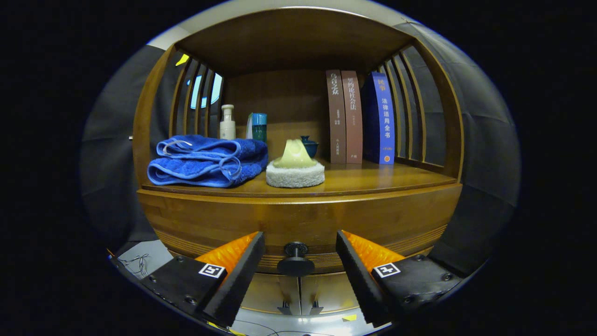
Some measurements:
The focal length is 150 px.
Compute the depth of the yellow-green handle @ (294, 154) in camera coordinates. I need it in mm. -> 178
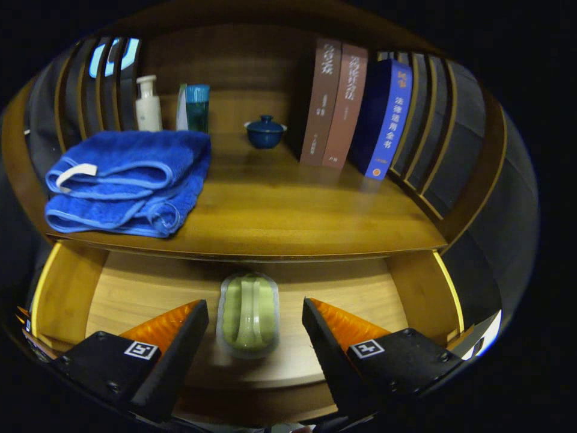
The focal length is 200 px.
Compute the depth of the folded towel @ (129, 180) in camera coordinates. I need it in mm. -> 133
